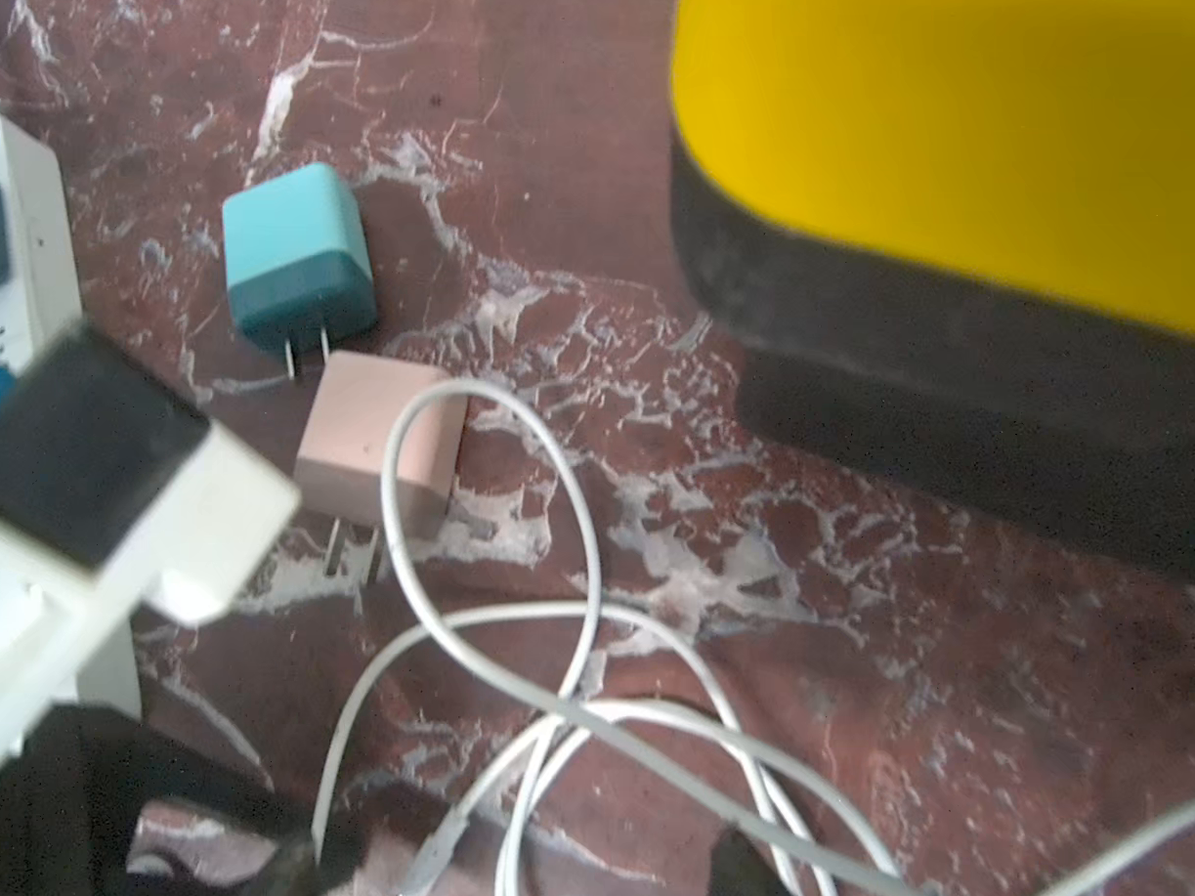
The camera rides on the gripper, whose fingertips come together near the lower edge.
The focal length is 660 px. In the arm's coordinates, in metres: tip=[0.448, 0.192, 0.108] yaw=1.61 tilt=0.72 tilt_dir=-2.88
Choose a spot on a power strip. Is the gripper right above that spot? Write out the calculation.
Power strip: at (34, 205)
Spot straight below the gripper: (512, 864)
Gap right in the image ≈ -0.197 m
Gap up in the image ≈ 0.180 m
Image right, in the arm's axes = (cos(yaw), sin(yaw)) = (cos(1.61), sin(1.61)) = (-0.039, 0.999)
Image up, in the arm's axes = (-sin(yaw), cos(yaw)) = (-0.999, -0.039)
Move = gap right × image right + gap up × image up = -0.197 × (-0.039, 0.999) + 0.180 × (-0.999, -0.039) = (-0.172, -0.204) m
New position = tip + move = (0.448, 0.192) + (-0.172, -0.204) = (0.276, -0.012) m
Length of the move = √((-0.172)² + (-0.204)²) = 0.267 m
Lined up (within 0.02 m)? 0.267 ≥ 0.02, so no
